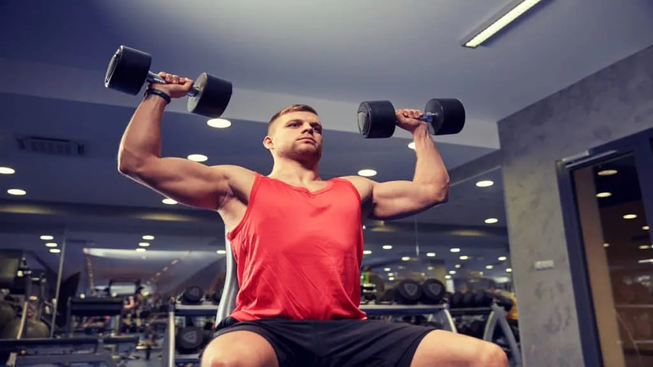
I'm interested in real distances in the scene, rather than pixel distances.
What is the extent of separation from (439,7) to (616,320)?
2243 mm

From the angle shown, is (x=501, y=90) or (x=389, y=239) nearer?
(x=501, y=90)

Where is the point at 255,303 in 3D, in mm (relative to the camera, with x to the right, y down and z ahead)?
(-151, 256, 1089)

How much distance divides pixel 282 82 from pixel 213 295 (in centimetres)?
171

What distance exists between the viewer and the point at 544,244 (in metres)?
3.40

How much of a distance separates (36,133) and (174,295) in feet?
6.41

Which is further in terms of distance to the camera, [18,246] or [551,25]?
[18,246]

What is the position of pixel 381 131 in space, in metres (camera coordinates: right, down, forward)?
(0.16, -0.15, 1.47)

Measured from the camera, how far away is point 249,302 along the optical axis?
111 cm

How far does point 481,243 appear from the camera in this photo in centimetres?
536

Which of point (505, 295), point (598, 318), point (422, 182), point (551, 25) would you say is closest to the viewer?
point (422, 182)

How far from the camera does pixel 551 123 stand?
11.4 feet

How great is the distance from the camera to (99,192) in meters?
4.99

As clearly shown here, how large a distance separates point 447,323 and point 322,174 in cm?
169

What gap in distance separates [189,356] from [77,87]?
1811 mm

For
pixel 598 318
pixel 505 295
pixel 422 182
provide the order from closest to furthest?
pixel 422 182
pixel 598 318
pixel 505 295

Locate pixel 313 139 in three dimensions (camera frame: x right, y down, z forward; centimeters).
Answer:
(-3, -12, 136)

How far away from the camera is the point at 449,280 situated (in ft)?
17.4

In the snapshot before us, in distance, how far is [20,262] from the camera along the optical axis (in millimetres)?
5117

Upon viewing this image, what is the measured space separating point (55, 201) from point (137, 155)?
4.87 m

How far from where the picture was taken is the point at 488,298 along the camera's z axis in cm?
487

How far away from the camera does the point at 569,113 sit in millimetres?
3355

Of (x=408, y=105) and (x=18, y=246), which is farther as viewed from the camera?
(x=18, y=246)
